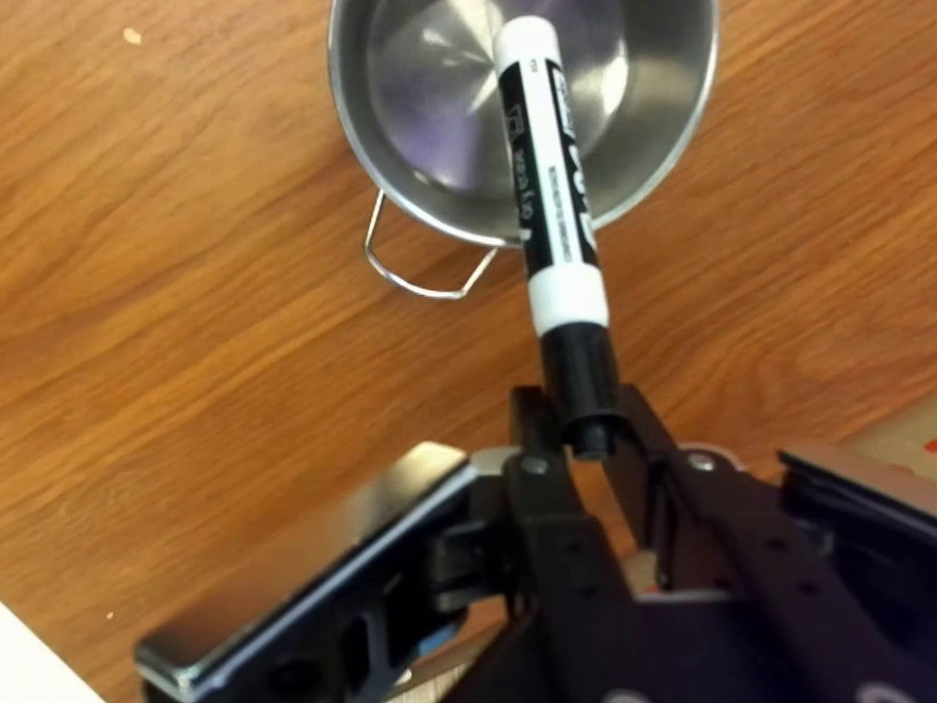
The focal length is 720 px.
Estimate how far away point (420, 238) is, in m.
0.263
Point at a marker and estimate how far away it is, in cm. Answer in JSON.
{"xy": [549, 188], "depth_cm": 17.2}
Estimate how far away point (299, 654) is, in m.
0.085
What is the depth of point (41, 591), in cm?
30.8
